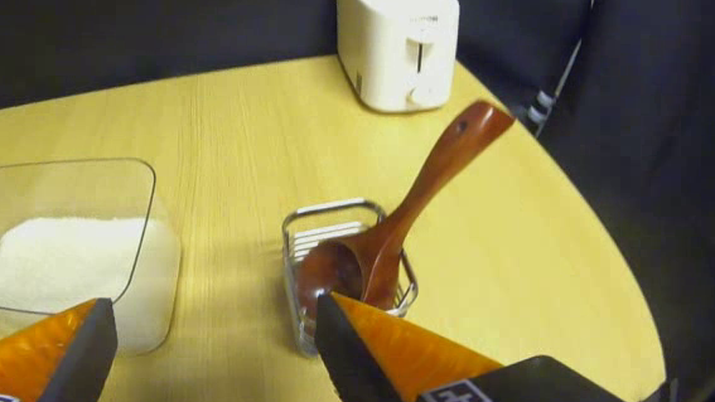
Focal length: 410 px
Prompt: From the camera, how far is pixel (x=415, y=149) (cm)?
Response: 50 centimetres

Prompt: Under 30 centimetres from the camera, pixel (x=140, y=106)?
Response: no

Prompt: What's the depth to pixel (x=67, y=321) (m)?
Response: 0.11 metres

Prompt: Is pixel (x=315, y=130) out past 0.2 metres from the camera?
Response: yes

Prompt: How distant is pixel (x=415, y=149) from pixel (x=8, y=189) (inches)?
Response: 18 inches

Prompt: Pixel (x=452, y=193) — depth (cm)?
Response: 44 centimetres

